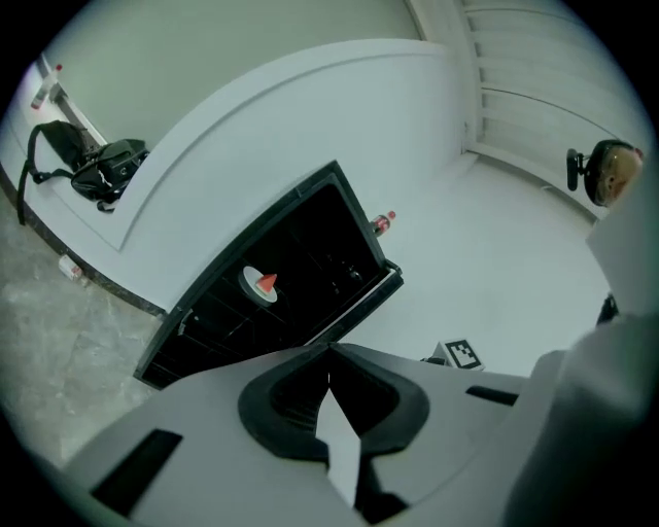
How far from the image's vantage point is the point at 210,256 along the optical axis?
0.557 m

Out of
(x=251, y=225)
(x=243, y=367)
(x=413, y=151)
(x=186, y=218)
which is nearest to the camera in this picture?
(x=243, y=367)

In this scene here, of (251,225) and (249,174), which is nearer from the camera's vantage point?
(251,225)

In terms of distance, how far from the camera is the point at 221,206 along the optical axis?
1.622 feet

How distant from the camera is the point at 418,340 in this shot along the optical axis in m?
0.610

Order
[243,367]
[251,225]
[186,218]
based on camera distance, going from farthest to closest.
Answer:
[186,218], [251,225], [243,367]

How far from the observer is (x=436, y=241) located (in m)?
0.792

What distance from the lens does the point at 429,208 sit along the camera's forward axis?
2.990ft

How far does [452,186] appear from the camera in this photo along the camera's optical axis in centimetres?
91.5

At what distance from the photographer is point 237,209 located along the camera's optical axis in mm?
528

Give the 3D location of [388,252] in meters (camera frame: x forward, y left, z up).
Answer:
(0.891, -0.355, 0.069)

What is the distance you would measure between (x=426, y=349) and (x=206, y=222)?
1.053 metres

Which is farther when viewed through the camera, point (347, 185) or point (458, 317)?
point (458, 317)

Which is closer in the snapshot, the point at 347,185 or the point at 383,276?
the point at 347,185

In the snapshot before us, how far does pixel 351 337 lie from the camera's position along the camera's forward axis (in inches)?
29.00

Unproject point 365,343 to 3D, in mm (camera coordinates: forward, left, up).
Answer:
(698, -174, -384)

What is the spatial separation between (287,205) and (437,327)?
768mm

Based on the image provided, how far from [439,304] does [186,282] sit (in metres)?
1.163

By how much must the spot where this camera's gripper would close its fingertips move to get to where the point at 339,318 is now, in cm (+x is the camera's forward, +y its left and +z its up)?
(35.7, -2.3, -11.5)

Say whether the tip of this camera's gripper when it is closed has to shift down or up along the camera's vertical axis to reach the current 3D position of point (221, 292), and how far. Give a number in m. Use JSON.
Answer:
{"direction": "down", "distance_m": 0.067}

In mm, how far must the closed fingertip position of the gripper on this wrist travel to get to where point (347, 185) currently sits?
323

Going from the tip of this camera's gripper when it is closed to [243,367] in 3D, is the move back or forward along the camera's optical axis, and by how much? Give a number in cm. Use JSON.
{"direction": "back", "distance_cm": 4.7}

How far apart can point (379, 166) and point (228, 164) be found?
68.5 centimetres

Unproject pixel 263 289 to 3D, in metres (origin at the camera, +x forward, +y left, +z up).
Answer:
(0.463, 0.207, -0.080)

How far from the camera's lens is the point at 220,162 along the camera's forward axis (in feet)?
1.373

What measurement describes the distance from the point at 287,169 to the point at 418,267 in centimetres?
78.2

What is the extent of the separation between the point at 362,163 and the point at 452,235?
0.654 m
